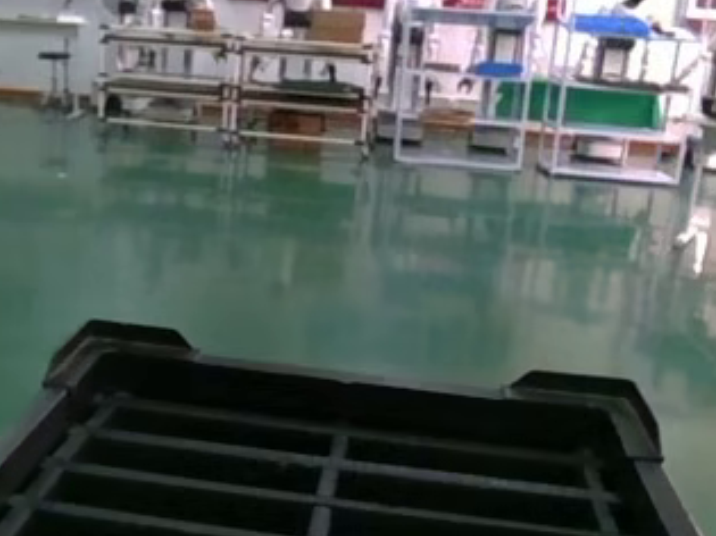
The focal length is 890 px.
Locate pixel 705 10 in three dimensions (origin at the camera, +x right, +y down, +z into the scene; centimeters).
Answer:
(226.2, -169.4, 606.8)

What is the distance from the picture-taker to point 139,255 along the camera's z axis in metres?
3.565

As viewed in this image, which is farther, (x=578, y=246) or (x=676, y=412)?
(x=578, y=246)

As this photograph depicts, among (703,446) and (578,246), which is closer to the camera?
(703,446)

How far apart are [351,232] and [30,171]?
187.1 centimetres

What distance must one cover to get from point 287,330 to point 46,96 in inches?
167.06

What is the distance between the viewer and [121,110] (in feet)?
20.113

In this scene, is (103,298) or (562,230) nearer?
(103,298)

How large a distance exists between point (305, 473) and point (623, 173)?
18.416ft

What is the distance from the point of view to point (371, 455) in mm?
511

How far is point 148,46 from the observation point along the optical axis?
5980mm

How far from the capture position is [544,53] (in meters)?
5.878

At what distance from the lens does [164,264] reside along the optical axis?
3.499 metres

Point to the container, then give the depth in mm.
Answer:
(326, 462), 483 mm

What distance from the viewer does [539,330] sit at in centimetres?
323.3

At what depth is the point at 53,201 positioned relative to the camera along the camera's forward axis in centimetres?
422.3

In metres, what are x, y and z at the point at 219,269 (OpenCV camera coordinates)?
(-0.552, 0.004, 3.492)

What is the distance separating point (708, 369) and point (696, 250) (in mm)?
1510
